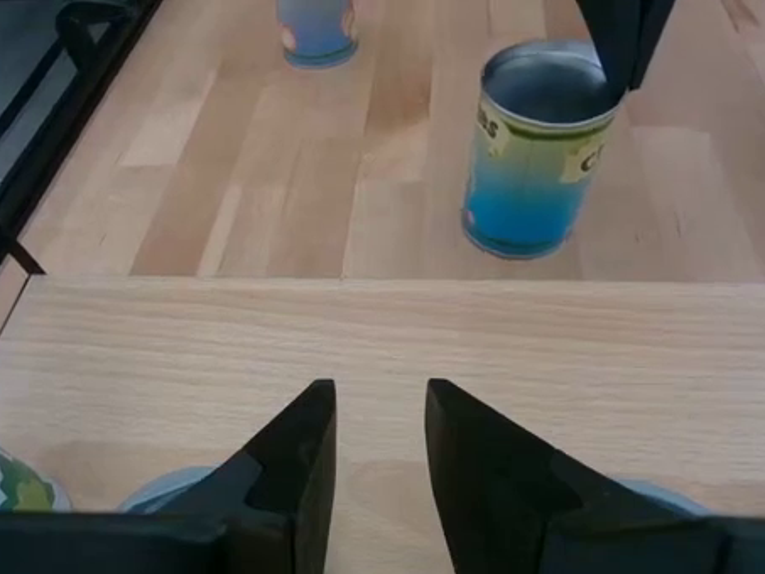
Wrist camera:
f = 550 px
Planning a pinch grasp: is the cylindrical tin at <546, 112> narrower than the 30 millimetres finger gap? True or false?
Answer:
false
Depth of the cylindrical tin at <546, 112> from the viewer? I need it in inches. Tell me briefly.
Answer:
The camera sees the cylindrical tin at <546, 112> at a depth of 9.9 inches.
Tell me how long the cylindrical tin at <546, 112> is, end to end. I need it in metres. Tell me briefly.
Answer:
The maximum extent of the cylindrical tin at <546, 112> is roughly 0.115 metres.
